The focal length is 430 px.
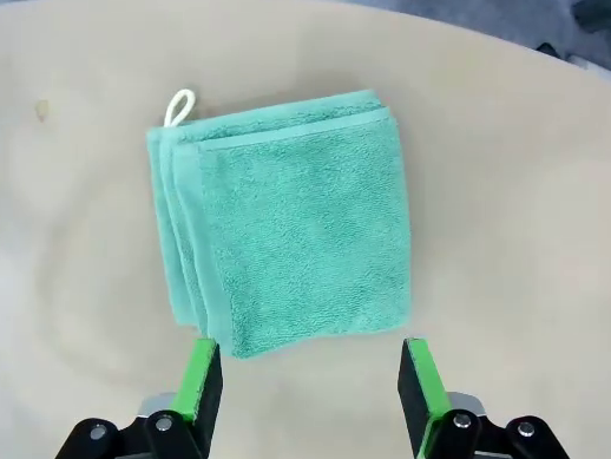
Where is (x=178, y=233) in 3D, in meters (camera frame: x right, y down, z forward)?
(-0.091, 0.002, 0.299)

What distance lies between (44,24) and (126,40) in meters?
0.09

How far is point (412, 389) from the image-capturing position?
0.12 metres

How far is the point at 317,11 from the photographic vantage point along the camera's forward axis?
0.28m

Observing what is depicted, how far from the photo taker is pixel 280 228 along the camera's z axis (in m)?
0.30

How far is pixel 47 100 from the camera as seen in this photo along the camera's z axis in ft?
1.02

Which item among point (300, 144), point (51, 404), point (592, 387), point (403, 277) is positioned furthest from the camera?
point (51, 404)

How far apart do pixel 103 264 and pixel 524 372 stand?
392 millimetres

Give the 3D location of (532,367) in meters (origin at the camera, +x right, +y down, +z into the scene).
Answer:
(0.210, 0.125, 0.341)

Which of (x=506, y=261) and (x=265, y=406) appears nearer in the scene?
(x=506, y=261)

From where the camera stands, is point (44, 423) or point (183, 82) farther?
point (44, 423)

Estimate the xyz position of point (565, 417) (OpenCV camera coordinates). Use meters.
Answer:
(0.270, 0.190, 0.354)

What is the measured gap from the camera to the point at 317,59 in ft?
0.96

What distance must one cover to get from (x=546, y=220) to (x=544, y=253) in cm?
2.8

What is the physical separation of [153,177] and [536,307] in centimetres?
33.0

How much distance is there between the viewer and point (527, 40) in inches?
41.27

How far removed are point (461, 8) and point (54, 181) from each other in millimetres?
1132

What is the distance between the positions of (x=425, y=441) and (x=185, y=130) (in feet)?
0.85

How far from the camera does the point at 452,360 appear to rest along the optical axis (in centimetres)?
34.4

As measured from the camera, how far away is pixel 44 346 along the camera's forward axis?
37.6 cm

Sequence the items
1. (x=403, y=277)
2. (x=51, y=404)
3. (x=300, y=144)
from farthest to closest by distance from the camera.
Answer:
(x=51, y=404)
(x=403, y=277)
(x=300, y=144)

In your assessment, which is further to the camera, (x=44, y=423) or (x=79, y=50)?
(x=44, y=423)

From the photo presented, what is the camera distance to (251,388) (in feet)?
1.20
